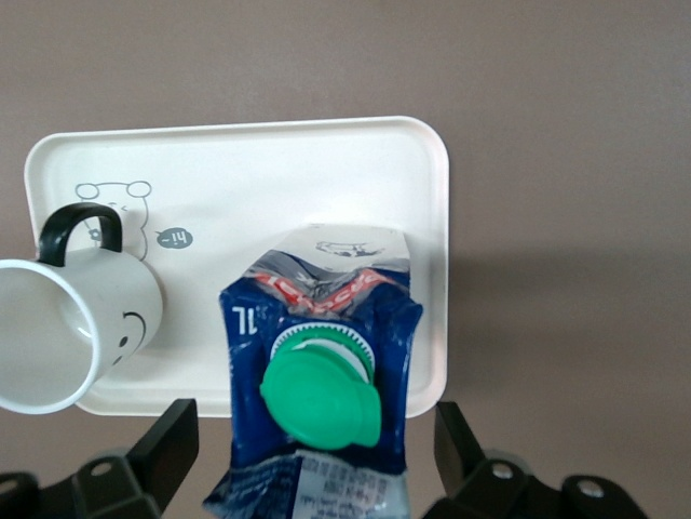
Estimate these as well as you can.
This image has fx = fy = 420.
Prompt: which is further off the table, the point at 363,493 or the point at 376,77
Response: The point at 363,493

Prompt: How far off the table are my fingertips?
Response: Around 15.6 centimetres

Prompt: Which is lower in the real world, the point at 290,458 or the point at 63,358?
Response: The point at 63,358

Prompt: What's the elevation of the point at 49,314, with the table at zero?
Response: Around 3.0 centimetres

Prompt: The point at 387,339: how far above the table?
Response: Around 18.8 centimetres

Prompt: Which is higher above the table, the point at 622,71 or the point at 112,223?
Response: The point at 112,223

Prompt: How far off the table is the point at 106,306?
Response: Around 7.0 centimetres

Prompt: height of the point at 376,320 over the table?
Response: Around 18.4 centimetres

